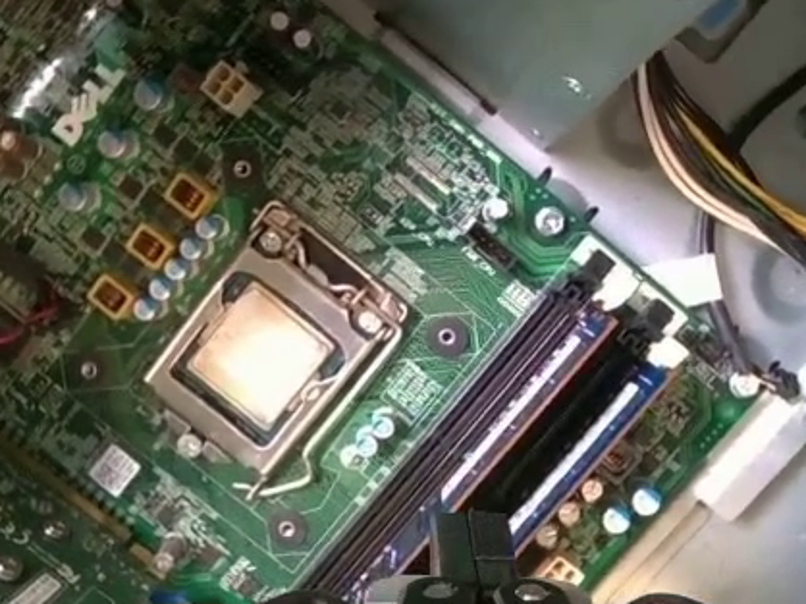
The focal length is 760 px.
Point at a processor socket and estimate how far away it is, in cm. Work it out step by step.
Position in the image: (294, 329)
Edges: (208, 439), (345, 257)
Apparent size = sqrt((345 - 208)**2 + (439 - 257)**2) = 228 px
True size ~ 6.6 cm
Depth = focal length * true size / apparent size = 760 * 6.6 / 228 = 22.0 cm
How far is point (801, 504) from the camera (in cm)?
23.8
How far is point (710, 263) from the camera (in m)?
0.21
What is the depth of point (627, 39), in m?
0.11
